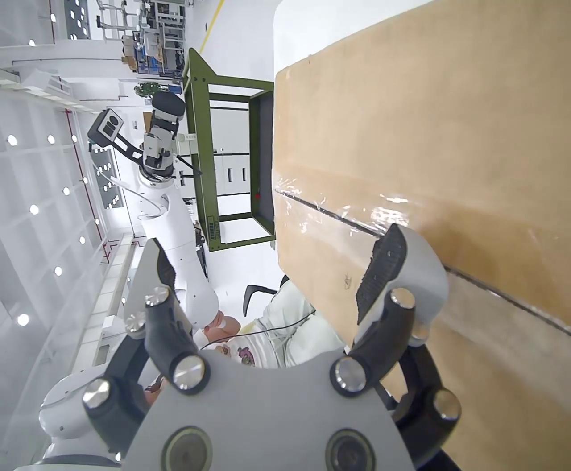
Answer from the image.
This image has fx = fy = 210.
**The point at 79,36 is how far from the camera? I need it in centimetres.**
I'd estimate 418.7 cm.

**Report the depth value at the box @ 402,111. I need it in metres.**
I'd say 0.106 m.

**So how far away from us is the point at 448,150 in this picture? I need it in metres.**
Around 0.090 m.

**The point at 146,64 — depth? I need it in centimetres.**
About 437.5 cm.

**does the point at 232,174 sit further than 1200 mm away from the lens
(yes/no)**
yes

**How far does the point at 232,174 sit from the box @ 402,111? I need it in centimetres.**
Roughly 186.1 cm.

